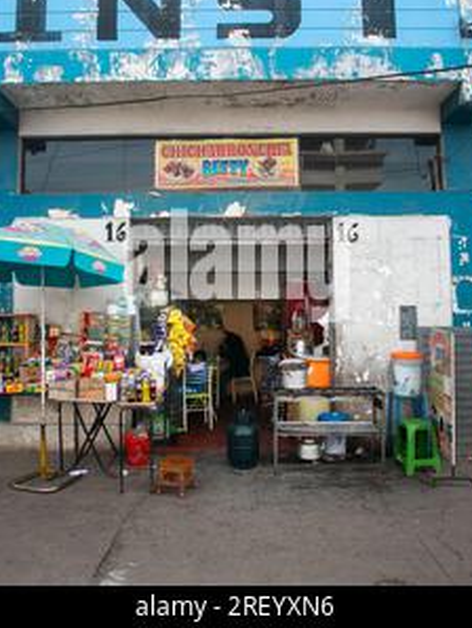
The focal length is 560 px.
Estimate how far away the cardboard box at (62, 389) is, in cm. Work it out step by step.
Endpoints: (47, 389), (76, 389)
Actual span ≈ 33.8 cm
Span in the image = 76 − 47 = 29 px
Depth = focal length × actual span ÷ span in the image = 560 × 33.8 ÷ 29 = 652.7 cm
